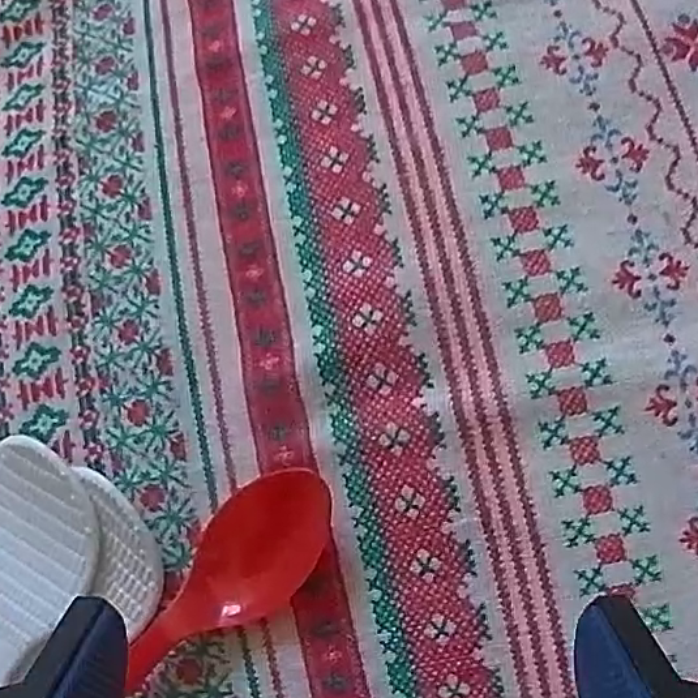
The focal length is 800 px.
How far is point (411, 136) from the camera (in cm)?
19.4
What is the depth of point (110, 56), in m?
0.223
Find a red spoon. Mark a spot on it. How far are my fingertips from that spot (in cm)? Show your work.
Where the fingertips would meet: at (362, 624), depth ~ 12.9 cm
Red spoon: at (266, 538), depth ~ 18.3 cm
Ahead = object depth - fingertip depth = 18.3 - 12.9 = 5.4 cm
Right of the fingertips ~ -2.2 cm
Down from the fingertips ~ -0.5 cm
Distance = sqrt(ahead**2 + right**2 + down**2) = sqrt(5.4**2 + (-2.2)**2 + (-0.5)**2) = 5.9 cm
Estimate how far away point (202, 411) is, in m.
0.199
